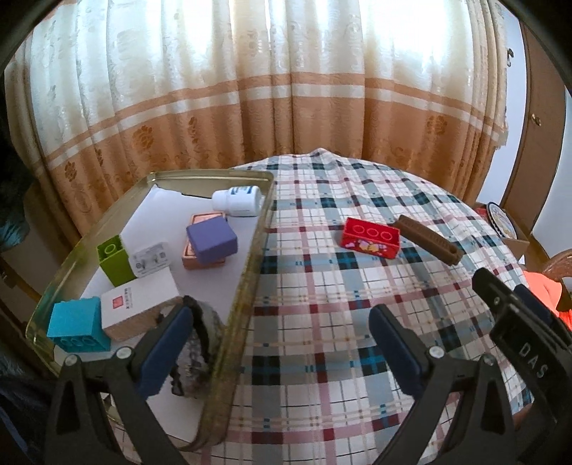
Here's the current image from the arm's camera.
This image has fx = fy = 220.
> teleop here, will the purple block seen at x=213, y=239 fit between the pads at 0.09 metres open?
Yes
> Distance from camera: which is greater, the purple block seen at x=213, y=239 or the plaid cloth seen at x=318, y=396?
The purple block is further away.
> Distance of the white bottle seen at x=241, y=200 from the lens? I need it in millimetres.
It's 242 millimetres away.
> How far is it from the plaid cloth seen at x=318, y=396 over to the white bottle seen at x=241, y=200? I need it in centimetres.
It's about 20.7 centimetres.
